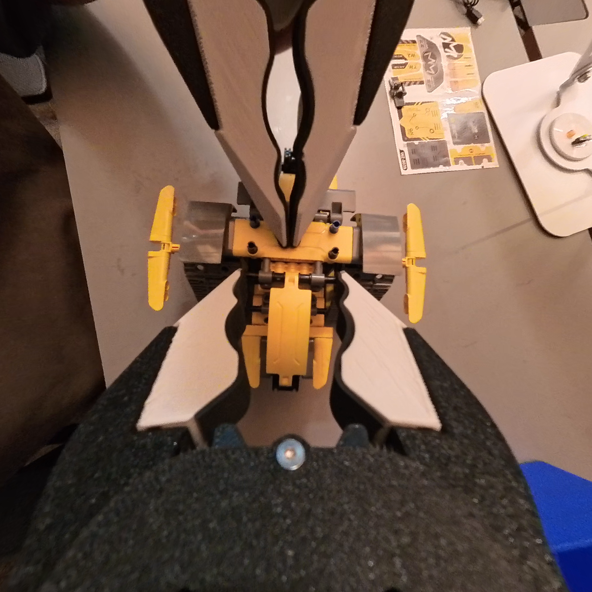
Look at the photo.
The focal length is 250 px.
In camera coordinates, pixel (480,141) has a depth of 12.2 inches.
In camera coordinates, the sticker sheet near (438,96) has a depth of 12.3 inches.
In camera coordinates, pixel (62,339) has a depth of 9.2 inches.
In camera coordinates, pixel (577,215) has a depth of 12.1 inches.
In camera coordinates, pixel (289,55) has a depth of 11.8 inches.
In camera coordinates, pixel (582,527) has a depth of 7.0 inches.
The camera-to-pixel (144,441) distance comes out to 2.3 inches.
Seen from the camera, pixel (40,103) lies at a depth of 13.6 inches.
